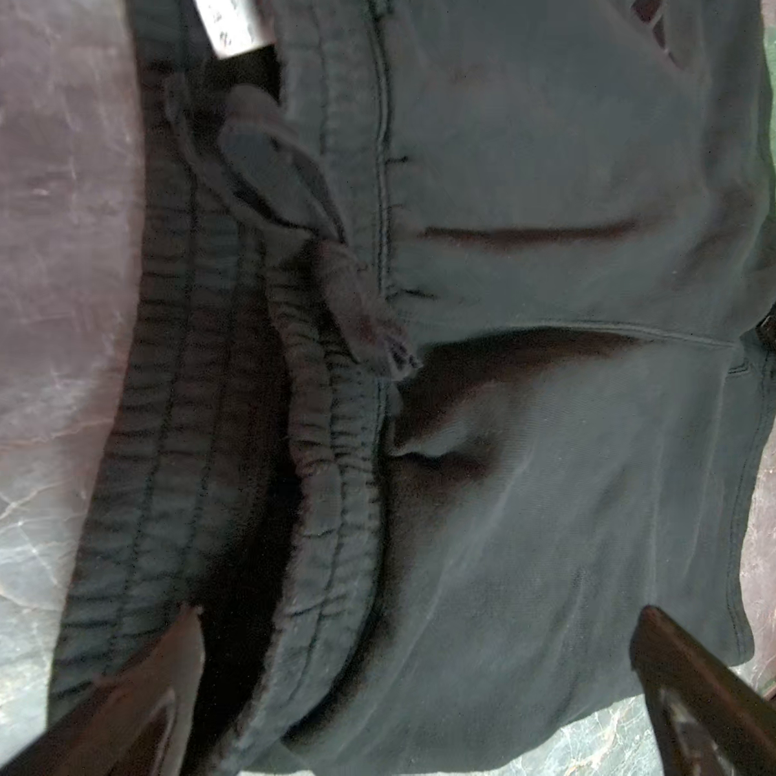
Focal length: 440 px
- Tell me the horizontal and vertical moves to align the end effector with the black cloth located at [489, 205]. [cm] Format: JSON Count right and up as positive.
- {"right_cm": 3.0, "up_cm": 7.0}
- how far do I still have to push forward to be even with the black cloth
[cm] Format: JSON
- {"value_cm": 12.0}
